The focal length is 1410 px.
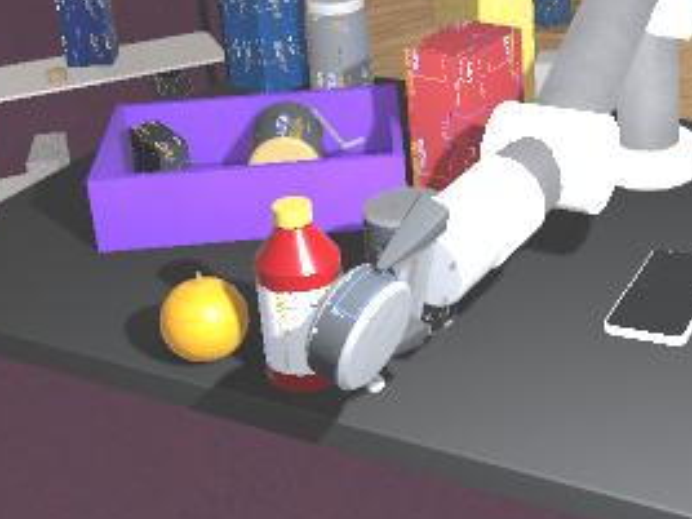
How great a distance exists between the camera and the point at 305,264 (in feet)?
3.58

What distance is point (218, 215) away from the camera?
1375 mm

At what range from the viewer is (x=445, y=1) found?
151.3 cm

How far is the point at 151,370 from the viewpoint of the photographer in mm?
1190

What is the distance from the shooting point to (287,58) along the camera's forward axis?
5.679ft

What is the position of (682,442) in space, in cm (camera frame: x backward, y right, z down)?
(-102.4, 24.6, 13.4)

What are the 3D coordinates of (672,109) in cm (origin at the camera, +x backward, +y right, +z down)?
(-139.1, 32.8, -15.0)

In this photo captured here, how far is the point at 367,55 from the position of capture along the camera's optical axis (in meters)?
1.68

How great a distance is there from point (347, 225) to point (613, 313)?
311 millimetres

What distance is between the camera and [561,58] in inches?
47.11

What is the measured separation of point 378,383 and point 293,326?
8.2cm

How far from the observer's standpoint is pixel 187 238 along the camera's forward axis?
1387 millimetres

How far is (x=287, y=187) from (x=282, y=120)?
0.379 feet

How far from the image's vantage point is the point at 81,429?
91.36 inches

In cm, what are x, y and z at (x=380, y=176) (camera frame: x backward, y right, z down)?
(-135.8, 3.4, -8.0)
